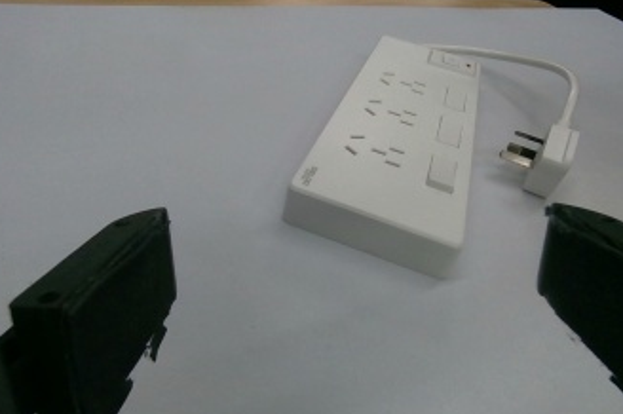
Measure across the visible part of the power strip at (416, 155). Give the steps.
True size ≈ 8.3 cm
Edge pixels: (330, 123), (470, 175)
Size in pixels = √((470 − 330)² + (175 − 123)²) = 149 px
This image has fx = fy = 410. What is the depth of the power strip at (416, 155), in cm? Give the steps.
Distance from the camera = focal length × true size / size in pixels = 410 × 8.3 / 149 = 22.8 cm
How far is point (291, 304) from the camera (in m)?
0.178
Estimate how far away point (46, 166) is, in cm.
21.4
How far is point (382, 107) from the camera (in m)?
0.261
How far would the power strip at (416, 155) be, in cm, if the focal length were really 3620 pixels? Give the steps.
Distance from the camera = focal length × true size / size in pixels = 3620 × 8.3 / 149 = 201.7 cm
